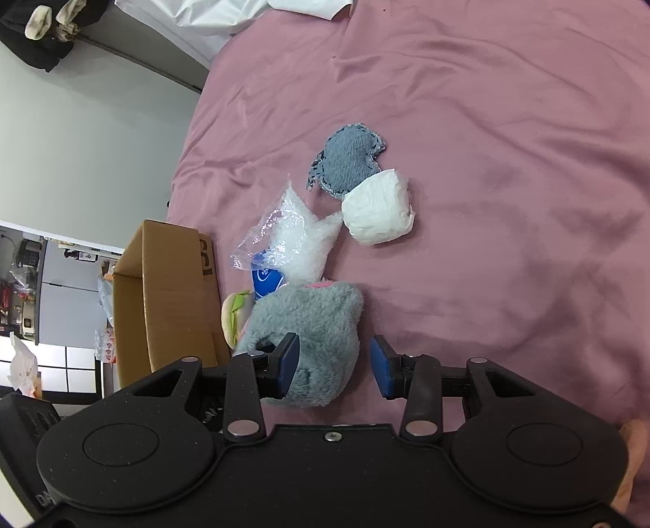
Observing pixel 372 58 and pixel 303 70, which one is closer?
pixel 372 58

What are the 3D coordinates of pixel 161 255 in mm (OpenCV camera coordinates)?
(-186, -13, 290)

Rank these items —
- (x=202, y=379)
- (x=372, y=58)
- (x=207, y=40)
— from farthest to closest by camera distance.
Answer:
(x=207, y=40) > (x=372, y=58) > (x=202, y=379)

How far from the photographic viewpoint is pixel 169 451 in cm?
4.4

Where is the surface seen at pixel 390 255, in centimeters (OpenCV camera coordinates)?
(3.8, -0.8, 20.1)

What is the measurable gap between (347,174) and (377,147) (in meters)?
0.03

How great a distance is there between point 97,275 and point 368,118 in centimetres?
243.4

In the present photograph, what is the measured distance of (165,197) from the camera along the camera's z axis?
1294mm

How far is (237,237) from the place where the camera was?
0.32 metres

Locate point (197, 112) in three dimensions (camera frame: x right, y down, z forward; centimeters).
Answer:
(-26.1, -29.6, 48.4)

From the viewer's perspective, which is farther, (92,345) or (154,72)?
(92,345)

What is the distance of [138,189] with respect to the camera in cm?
117.6

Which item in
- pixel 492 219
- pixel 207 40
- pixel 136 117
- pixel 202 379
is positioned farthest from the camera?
pixel 136 117

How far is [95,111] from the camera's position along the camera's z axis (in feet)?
3.02

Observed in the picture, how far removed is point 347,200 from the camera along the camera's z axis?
0.648ft

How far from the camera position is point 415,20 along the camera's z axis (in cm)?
21.4

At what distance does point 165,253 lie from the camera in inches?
11.59

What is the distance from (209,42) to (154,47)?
2.571ft

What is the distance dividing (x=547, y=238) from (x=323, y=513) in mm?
163

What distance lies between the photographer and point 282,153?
11.18 inches

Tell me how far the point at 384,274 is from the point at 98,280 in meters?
2.42

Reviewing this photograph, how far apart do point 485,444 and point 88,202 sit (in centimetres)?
147.7

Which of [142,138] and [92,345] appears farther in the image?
[92,345]
